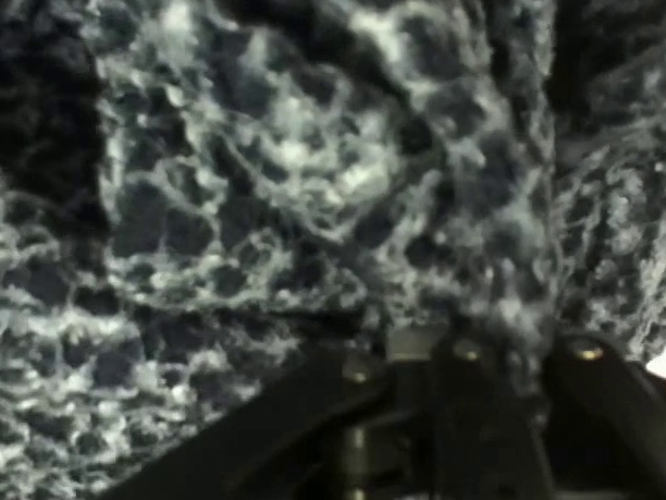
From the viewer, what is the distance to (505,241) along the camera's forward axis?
0.447ft

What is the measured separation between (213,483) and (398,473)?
1.60 inches

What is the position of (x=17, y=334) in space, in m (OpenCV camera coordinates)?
(-0.068, 0.018, 0.172)

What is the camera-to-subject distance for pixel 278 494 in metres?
0.106

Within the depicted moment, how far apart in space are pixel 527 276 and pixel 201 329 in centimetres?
7.3

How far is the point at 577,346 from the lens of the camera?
128 mm

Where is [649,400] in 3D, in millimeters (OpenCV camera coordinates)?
(42, 20, 106)

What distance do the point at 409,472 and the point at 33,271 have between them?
3.76 inches

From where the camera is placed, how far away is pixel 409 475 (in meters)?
0.126

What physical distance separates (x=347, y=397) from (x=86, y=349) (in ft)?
0.266

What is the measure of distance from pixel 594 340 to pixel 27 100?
0.571 feet

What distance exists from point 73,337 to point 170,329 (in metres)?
0.021

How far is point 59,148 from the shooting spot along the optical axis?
0.229 m

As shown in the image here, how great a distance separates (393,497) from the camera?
12.4 centimetres

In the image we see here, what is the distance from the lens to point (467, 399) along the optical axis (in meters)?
0.107

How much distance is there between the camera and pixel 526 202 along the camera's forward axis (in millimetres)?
135

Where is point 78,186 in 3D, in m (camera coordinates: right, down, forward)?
(-0.073, -0.018, 0.228)

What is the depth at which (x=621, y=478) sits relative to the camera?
0.325 feet
